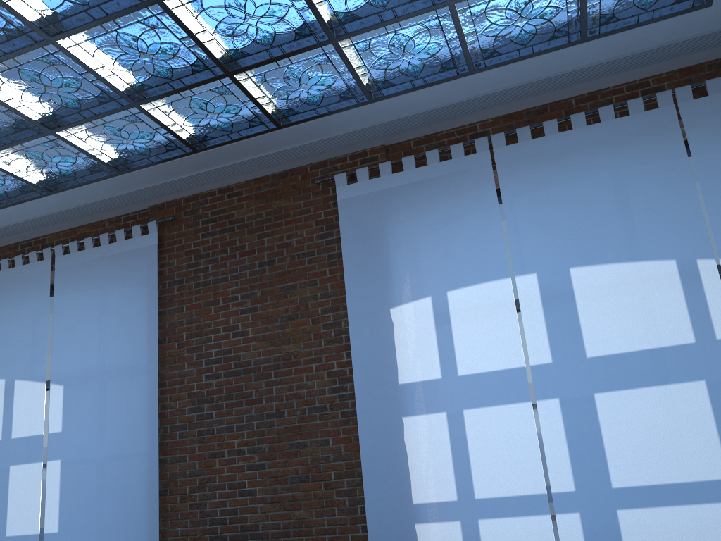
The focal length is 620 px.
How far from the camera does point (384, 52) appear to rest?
4.20 m

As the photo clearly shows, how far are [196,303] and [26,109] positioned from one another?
80.4 inches

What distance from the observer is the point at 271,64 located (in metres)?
4.21

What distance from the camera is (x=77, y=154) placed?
5.08m

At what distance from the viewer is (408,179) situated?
5.12 m

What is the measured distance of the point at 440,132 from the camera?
5.24 meters

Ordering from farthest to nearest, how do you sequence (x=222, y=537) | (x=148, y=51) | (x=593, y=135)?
(x=222, y=537), (x=593, y=135), (x=148, y=51)

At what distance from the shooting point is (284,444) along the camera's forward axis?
504 cm

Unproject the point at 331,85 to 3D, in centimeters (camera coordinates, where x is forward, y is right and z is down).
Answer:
(450, -21, -151)

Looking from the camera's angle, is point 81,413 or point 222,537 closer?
point 222,537

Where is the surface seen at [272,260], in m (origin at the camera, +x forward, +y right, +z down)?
(5.47, -0.77, -0.30)

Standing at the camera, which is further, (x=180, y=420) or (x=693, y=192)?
(x=180, y=420)

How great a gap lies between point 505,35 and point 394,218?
62.7 inches

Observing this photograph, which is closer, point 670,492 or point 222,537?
point 670,492

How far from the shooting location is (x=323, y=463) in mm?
4888

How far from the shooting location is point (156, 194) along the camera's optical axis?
5820 millimetres

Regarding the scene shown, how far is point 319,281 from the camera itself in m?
5.26

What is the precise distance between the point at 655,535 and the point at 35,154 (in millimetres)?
5318

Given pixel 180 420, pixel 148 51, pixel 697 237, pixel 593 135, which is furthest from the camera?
pixel 180 420

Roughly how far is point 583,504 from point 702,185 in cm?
234

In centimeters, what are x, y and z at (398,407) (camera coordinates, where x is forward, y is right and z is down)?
(471, 29, 85)

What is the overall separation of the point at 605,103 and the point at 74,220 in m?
5.00

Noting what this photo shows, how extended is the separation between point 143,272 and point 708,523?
4.89 metres
